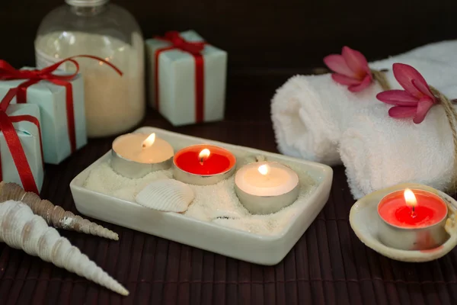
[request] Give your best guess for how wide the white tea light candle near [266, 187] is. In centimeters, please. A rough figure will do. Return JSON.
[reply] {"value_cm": 4}
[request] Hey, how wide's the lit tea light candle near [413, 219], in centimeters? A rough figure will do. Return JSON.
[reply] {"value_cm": 4}
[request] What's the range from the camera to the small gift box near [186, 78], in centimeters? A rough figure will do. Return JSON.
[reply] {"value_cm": 64}
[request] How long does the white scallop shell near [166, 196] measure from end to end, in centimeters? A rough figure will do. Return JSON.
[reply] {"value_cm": 3}
